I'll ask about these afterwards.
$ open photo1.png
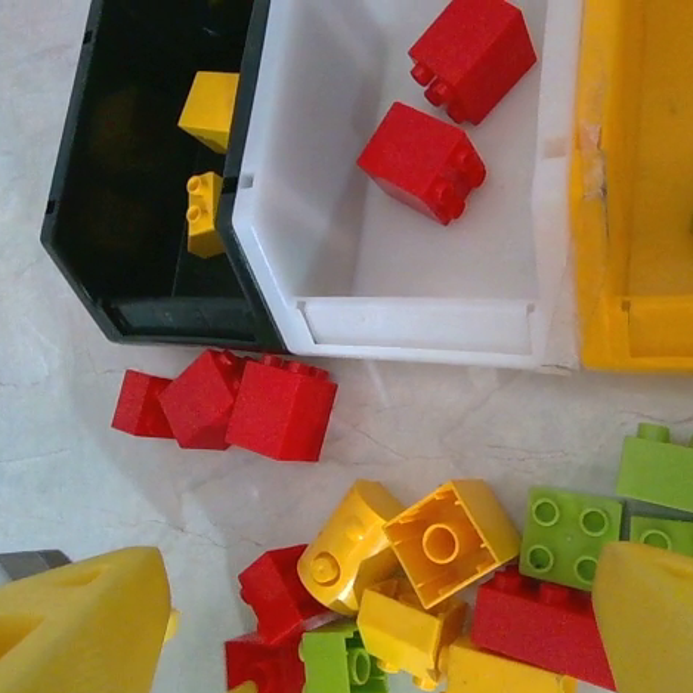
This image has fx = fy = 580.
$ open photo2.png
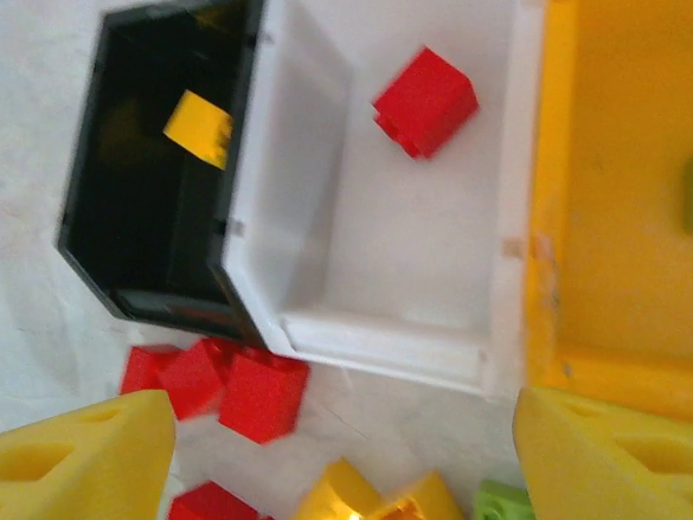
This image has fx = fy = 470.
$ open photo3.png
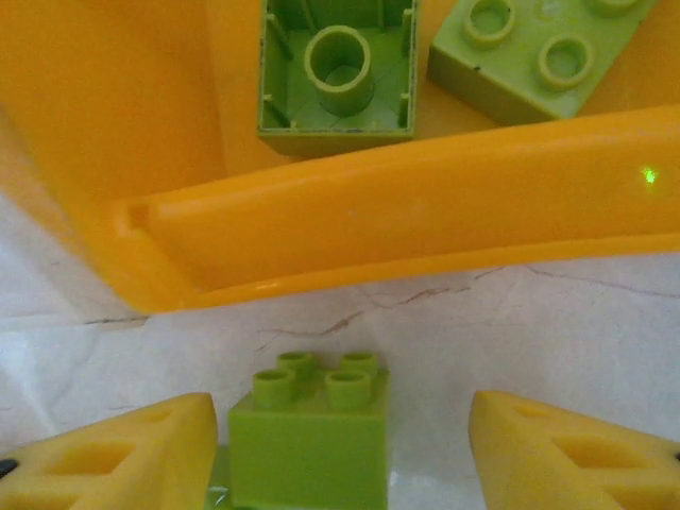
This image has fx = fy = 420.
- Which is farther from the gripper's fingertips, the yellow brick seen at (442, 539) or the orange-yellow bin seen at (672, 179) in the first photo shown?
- the orange-yellow bin
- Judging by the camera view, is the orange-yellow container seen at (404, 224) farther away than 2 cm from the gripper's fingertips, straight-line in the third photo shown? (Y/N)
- Y
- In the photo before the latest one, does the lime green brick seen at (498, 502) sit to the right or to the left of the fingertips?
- right
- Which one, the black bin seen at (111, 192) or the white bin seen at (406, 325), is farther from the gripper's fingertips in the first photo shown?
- the black bin
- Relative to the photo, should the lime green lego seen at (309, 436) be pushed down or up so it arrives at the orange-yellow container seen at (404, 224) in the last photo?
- up
